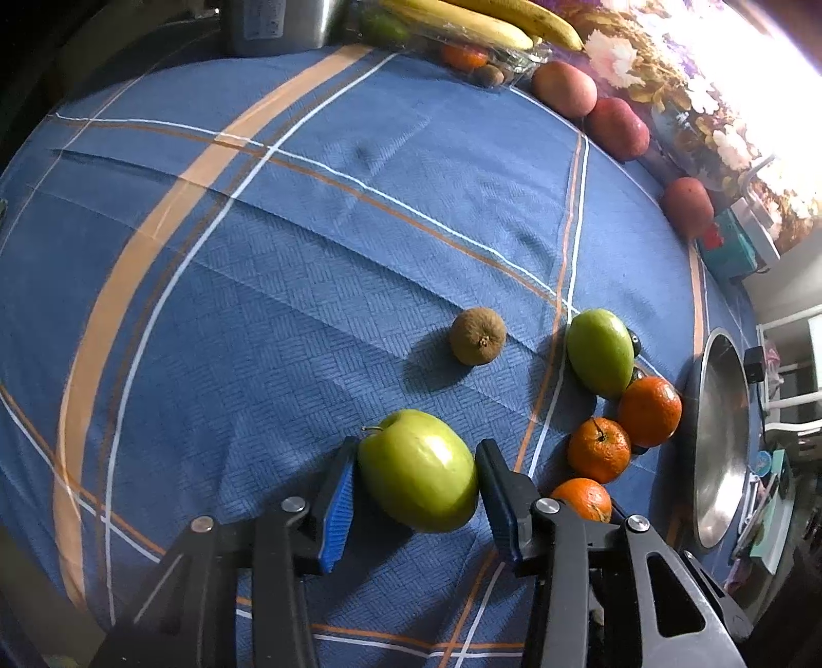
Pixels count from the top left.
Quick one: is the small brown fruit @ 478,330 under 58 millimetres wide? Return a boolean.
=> True
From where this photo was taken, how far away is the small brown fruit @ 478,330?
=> 131 millimetres
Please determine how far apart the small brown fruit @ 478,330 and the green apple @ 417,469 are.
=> 64 millimetres
